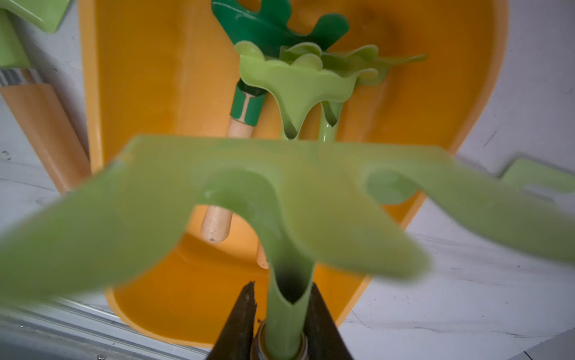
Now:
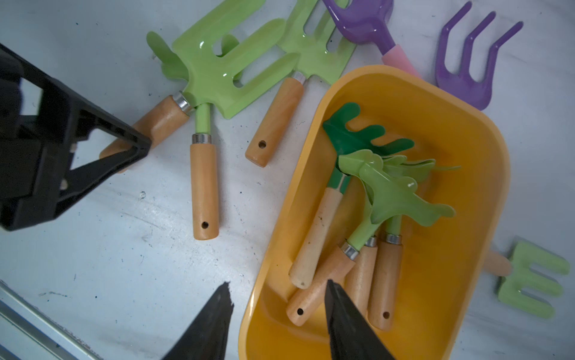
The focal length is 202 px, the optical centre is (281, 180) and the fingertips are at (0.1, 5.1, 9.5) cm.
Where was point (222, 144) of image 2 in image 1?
[60, 75]
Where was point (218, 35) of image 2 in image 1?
out of view
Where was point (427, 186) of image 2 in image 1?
[386, 86]
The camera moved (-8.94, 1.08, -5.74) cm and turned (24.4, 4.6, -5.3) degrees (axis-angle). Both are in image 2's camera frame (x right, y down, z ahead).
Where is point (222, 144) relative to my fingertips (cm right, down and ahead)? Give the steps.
Match in image 1: (60, 75)
Lens distortion: small
Without the rotation = (60, 75) rotated by (-24.4, -4.6, 5.3) degrees = (63, 146)
Disparity in x = 63 − 222 = -159 px
Pixels from centre = 63 − 281 = -218 px
Depth = (focal length × move right − pixels from centre × move ahead) ÷ disparity = (202 × (-8.94) − (-218) × (-5.74)) ÷ (-159) = (-1805.88 − 1251.32) ÷ (-159) = -3057.2 ÷ (-159) = 19.2 cm
Right of the camera ≈ -5.6 cm
Down from the camera ≈ -3.1 cm
Offset = (right, down, depth) − fingertips = (-5.6, -3.1, 19.2) − (0.1, 5.1, 9.5) = (-5.7, -8.2, 9.7) cm
Between the fingers? no
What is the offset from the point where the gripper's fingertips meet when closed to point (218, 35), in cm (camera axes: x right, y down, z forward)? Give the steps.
Match in image 1: out of view, so can't triangulate
Depth ≈ 17.6 cm
Right of the camera ≈ -5.5 cm
Down from the camera ≈ -11.8 cm
Offset = (right, down, depth) − fingertips = (-5.5, -11.8, 17.6) − (0.1, 5.1, 9.5) = (-5.6, -16.9, 8.1) cm
Between the fingers? no
